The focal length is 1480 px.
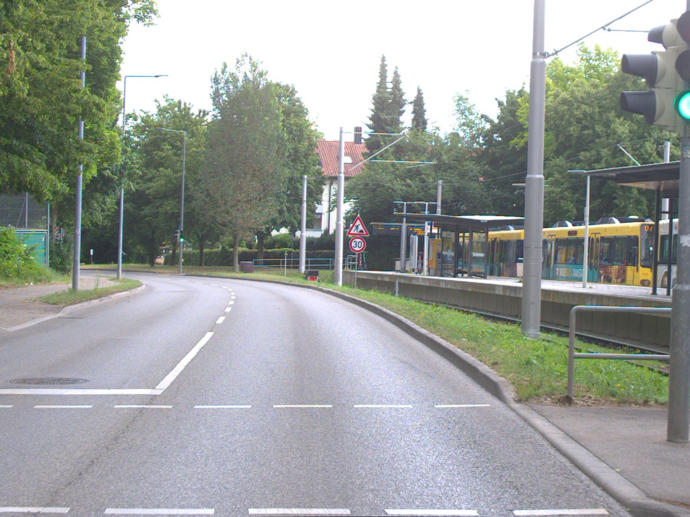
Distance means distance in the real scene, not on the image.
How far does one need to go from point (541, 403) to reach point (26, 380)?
594cm

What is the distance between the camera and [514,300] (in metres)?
52.8

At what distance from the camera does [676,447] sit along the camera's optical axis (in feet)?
36.4

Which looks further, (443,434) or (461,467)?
(443,434)

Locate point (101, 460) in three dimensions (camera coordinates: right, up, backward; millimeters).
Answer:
(-1728, -1422, -10492)

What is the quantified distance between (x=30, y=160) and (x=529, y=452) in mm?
22453

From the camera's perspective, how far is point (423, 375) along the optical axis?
57.1 feet

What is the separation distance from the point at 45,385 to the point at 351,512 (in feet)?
25.8

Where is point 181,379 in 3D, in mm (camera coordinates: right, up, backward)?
(-1836, -1353, -16610)

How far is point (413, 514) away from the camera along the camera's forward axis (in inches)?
333

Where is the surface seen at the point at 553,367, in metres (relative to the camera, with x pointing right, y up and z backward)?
(2.31, -1.20, -16.32)

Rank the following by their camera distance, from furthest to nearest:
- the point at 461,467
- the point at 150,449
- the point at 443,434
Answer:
the point at 443,434
the point at 150,449
the point at 461,467

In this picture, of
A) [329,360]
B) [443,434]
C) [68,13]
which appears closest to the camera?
[443,434]

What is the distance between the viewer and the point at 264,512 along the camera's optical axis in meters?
8.50

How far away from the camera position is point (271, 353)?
2069 cm

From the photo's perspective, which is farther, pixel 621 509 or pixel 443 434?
pixel 443 434

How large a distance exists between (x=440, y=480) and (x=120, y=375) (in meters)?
8.05

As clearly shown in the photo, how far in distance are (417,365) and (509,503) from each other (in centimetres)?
990

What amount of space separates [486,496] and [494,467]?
1327 millimetres

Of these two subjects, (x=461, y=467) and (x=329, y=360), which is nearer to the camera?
(x=461, y=467)

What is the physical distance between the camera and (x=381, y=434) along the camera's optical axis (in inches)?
466

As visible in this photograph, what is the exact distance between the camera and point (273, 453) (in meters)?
10.9

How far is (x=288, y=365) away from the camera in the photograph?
18809mm
